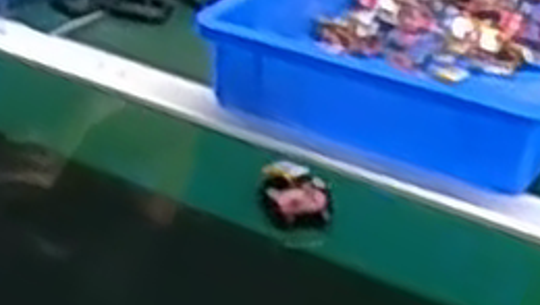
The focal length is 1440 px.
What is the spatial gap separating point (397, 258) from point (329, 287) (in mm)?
43

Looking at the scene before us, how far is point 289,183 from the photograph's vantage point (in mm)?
847

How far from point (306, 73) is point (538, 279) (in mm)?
196

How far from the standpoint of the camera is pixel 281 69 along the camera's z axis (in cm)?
91.6

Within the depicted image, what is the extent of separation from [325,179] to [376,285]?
6.8 cm

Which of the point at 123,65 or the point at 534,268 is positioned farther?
the point at 123,65

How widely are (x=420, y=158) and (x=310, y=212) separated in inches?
3.67

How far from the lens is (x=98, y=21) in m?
1.083

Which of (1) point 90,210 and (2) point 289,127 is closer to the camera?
(2) point 289,127

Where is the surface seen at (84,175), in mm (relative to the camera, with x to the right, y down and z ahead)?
(-181, 22, 1393)

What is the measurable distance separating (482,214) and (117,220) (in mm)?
588

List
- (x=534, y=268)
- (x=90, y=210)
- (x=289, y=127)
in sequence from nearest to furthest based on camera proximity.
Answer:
(x=534, y=268) < (x=289, y=127) < (x=90, y=210)

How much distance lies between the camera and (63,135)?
1.287m

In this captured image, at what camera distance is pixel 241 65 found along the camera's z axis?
3.056 ft

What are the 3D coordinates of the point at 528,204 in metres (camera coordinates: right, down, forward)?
(0.153, 0.031, 0.871)

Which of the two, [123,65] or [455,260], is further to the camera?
[123,65]

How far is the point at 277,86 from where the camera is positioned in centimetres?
92.2

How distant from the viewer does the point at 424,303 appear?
832 mm

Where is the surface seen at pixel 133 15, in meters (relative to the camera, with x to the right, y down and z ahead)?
(-0.103, -0.104, 1.089)

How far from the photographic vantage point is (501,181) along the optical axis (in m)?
0.874

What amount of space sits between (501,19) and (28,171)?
432mm

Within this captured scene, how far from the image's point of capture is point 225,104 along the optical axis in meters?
0.950

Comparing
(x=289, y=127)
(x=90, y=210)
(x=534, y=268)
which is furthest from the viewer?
(x=90, y=210)
